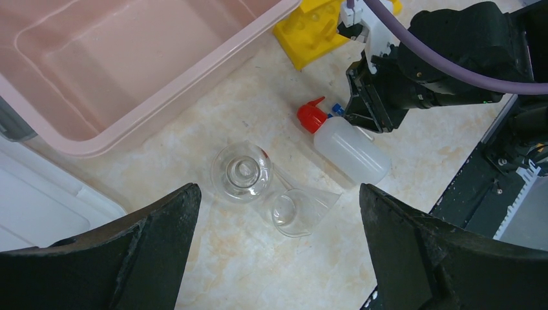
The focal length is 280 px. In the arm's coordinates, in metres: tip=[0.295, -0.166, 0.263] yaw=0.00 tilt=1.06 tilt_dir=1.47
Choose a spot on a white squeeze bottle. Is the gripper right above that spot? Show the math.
White squeeze bottle: pixel (343, 144)
Spot straight below the gripper: (247, 200)
Offset right in the image ~ 0.127 m
Offset up in the image ~ 0.075 m
Image right, in the arm's axes = (cos(yaw), sin(yaw)) = (cos(0.00), sin(0.00)) = (1.000, 0.000)
Image up, in the arm's axes = (-sin(yaw), cos(yaw)) = (0.000, 1.000)
Move = offset right * image right + offset up * image up = 0.127 * (1.000, 0.000) + 0.075 * (0.000, 1.000) = (0.127, 0.075) m
Target = tip + move = (0.295, -0.166) + (0.127, 0.075) = (0.422, -0.091) m
Distance to move = sqrt(0.127**2 + 0.075**2) = 0.147 m
Lined up (within 0.02 m)? 0.147 >= 0.02, so no
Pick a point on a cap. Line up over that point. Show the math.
Cap: pixel (311, 115)
Spot straight below the gripper: (247, 200)
Offset right in the image ~ 0.083 m
Offset up in the image ~ 0.115 m
Image right, in the arm's axes = (cos(yaw), sin(yaw)) = (cos(0.00), sin(0.00)) = (1.000, 0.000)
Image up, in the arm's axes = (-sin(yaw), cos(yaw)) = (0.000, 1.000)
Move = offset right * image right + offset up * image up = 0.083 * (1.000, 0.000) + 0.115 * (0.000, 1.000) = (0.083, 0.115) m
Target = tip + move = (0.295, -0.166) + (0.083, 0.115) = (0.378, -0.051) m
Distance to move = sqrt(0.083**2 + 0.115**2) = 0.142 m
Lined up already (within 0.02 m)? 0.142 >= 0.02, so no
